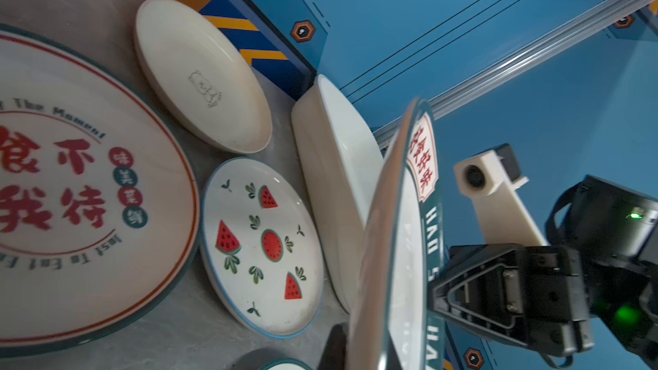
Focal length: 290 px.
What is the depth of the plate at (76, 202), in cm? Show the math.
Physical size ≈ 19.9 cm
Edge pixels: (74, 52), (74, 344)
Size in the image = 344 − 52 = 292 px
Distance from the camera = focal length × physical size ÷ size in the image = 290 × 19.9 ÷ 292 = 19.8 cm
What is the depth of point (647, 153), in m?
0.69
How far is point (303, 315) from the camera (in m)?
0.37
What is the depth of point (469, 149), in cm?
84.3
